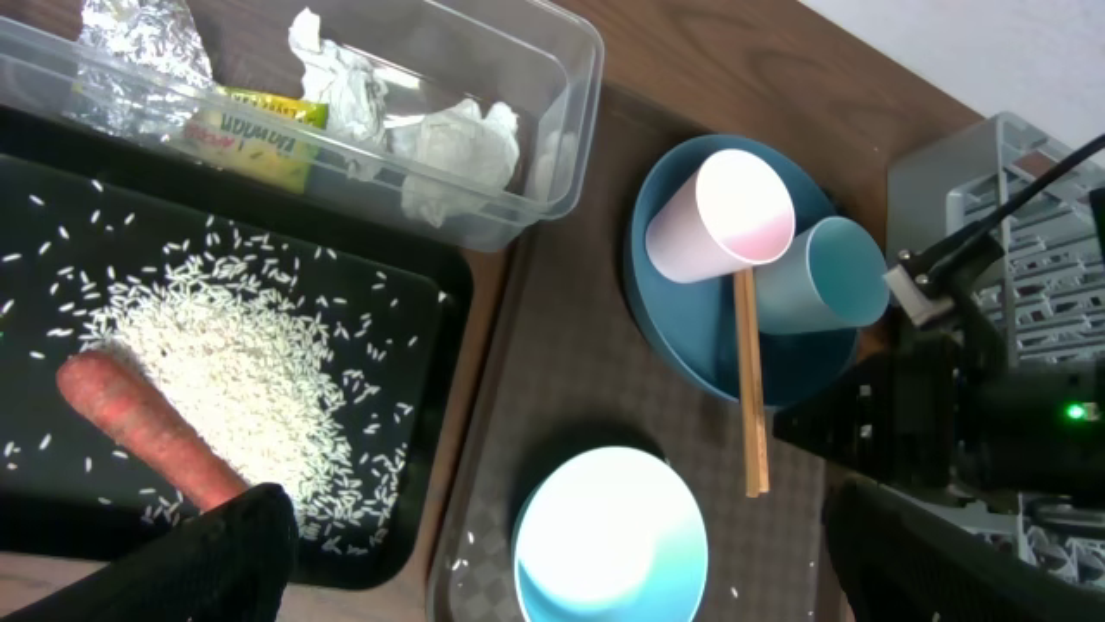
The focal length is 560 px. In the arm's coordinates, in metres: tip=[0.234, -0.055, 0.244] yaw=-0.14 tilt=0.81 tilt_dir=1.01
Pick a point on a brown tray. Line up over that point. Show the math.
Brown tray: at (580, 391)
Going straight down, the gripper lands at: (380, 475)
Gap right in the image ≈ 0.125 m
Gap up in the image ≈ 0.055 m
Image right, in the arm's axes = (cos(yaw), sin(yaw)) = (cos(-0.14), sin(-0.14)) = (0.990, -0.140)
Image up, in the arm's axes = (-sin(yaw), cos(yaw)) = (0.140, 0.990)
Move = gap right × image right + gap up × image up = 0.125 × (0.990, -0.140) + 0.055 × (0.140, 0.990) = (0.131, 0.037) m
Target = tip + move = (0.234, -0.055) + (0.131, 0.037) = (0.365, -0.018) m
Distance to move = √(0.131² + 0.037²) = 0.136 m
Lined up before the move (within 0.02 m)? 0.136 ≥ 0.02, so no
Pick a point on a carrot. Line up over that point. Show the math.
Carrot: at (109, 394)
Going straight down, the gripper lands at: (380, 475)
Gap right in the image ≈ -0.129 m
Gap up in the image ≈ 0.035 m
Image right, in the arm's axes = (cos(yaw), sin(yaw)) = (cos(-0.14), sin(-0.14)) = (0.990, -0.140)
Image up, in the arm's axes = (-sin(yaw), cos(yaw)) = (0.140, 0.990)
Move = gap right × image right + gap up × image up = -0.129 × (0.990, -0.140) + 0.035 × (0.140, 0.990) = (-0.123, 0.053) m
Target = tip + move = (0.234, -0.055) + (-0.123, 0.053) = (0.111, -0.002) m
Distance to move = √((-0.123)² + 0.053²) = 0.134 m
Lined up before the move (within 0.02 m)? 0.134 ≥ 0.02, so no
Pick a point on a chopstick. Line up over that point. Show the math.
Chopstick: at (757, 484)
Going straight down, the gripper lands at: (380, 475)
Gap right in the image ≈ 0.204 m
Gap up in the image ≈ -0.003 m
Image right, in the arm's axes = (cos(yaw), sin(yaw)) = (cos(-0.14), sin(-0.14)) = (0.990, -0.140)
Image up, in the arm's axes = (-sin(yaw), cos(yaw)) = (0.140, 0.990)
Move = gap right × image right + gap up × image up = 0.204 × (0.990, -0.140) + (-0.003) × (0.140, 0.990) = (0.202, -0.032) m
Target = tip + move = (0.234, -0.055) + (0.202, -0.032) = (0.436, -0.087) m
Distance to move = √(0.202² + (-0.032)²) = 0.205 m
Lined up before the move (within 0.02 m)? 0.205 ≥ 0.02, so no
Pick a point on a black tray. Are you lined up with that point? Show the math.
Black tray: at (56, 156)
Going straight down, the gripper lands at: (380, 475)
Gap right in the image ≈ -0.180 m
Gap up in the image ≈ 0.159 m
Image right, in the arm's axes = (cos(yaw), sin(yaw)) = (cos(-0.14), sin(-0.14)) = (0.990, -0.140)
Image up, in the arm's axes = (-sin(yaw), cos(yaw)) = (0.140, 0.990)
Move = gap right × image right + gap up × image up = -0.180 × (0.990, -0.140) + 0.159 × (0.140, 0.990) = (-0.156, 0.183) m
Target = tip + move = (0.234, -0.055) + (-0.156, 0.183) = (0.078, 0.128) m
Distance to move = √((-0.156)² + 0.183²) = 0.240 m
Lined up (within 0.02 m)? 0.240 ≥ 0.02, so no
